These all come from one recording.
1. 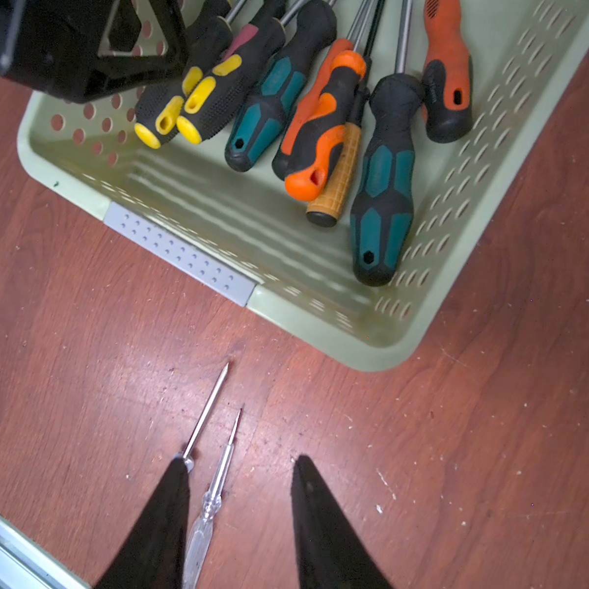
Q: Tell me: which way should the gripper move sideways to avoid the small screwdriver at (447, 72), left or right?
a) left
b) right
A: a
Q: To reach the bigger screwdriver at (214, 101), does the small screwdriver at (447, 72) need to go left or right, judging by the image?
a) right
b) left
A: b
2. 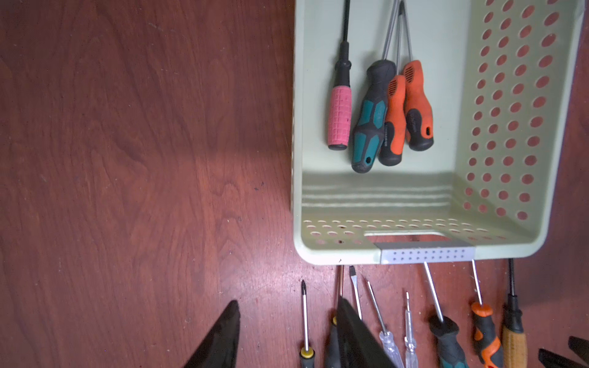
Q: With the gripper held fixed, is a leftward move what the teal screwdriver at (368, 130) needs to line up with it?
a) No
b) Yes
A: b
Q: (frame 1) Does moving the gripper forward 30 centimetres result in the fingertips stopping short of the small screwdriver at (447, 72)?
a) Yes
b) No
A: b
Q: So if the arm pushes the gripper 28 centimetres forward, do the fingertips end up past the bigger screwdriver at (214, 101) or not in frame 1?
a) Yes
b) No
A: a
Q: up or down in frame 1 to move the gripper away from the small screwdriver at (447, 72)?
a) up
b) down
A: b
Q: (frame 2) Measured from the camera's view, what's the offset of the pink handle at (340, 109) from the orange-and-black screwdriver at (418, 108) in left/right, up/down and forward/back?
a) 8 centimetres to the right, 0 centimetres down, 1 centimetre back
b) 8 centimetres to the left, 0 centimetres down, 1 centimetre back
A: b
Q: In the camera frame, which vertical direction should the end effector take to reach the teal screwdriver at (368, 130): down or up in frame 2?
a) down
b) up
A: b
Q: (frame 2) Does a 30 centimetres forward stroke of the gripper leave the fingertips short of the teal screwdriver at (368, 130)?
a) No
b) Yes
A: a
